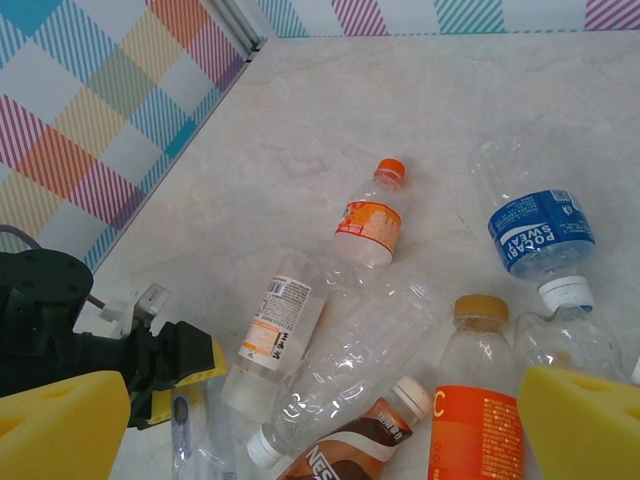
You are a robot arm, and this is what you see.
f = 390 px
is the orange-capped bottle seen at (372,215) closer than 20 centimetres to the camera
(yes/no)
No

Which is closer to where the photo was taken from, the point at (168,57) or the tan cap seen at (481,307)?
The tan cap seen at (481,307)

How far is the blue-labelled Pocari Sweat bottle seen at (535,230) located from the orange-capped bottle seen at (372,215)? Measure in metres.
0.139 metres

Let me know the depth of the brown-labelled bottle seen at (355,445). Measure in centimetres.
28.6 centimetres

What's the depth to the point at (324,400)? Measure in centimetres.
36.3 centimetres

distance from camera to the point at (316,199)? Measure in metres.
0.488 metres

